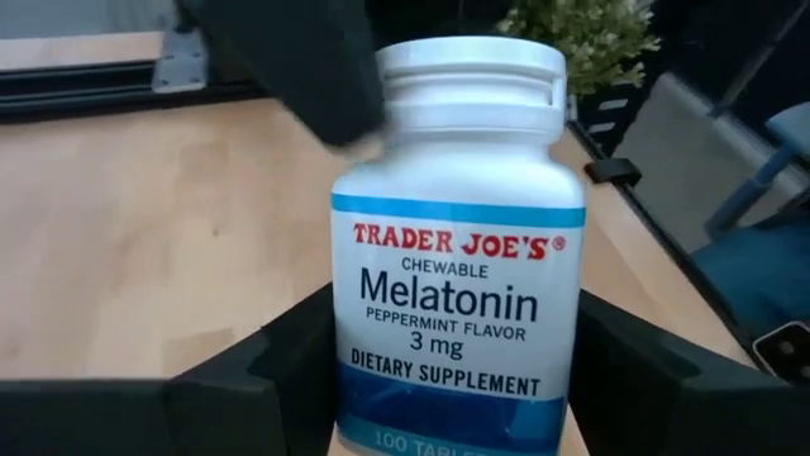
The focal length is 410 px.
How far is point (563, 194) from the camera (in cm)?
7.2
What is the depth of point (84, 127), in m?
0.421
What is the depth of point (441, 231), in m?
0.074
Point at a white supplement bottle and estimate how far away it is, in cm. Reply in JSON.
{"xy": [460, 209], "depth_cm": 7.3}
